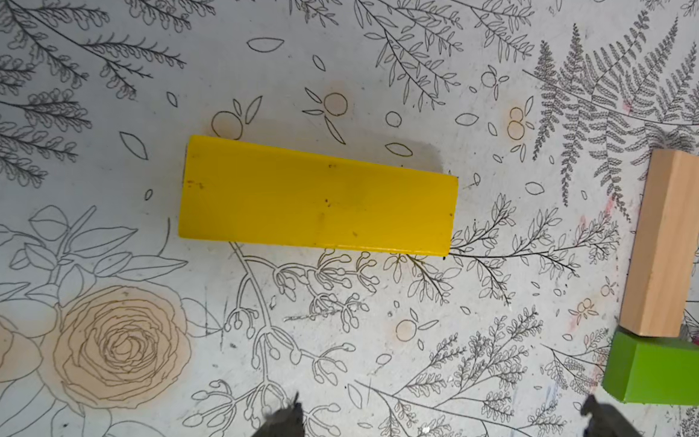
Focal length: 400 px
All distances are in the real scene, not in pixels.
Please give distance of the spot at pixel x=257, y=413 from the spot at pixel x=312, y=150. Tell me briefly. Looks like 0.091 meters.
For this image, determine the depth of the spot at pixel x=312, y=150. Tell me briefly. About 0.152 meters.
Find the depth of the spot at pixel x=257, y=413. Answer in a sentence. The camera is 0.163 meters from the spot at pixel x=257, y=413.
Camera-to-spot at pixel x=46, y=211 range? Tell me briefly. 0.141 meters.
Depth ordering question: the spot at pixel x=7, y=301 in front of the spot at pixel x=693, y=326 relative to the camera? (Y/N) Y
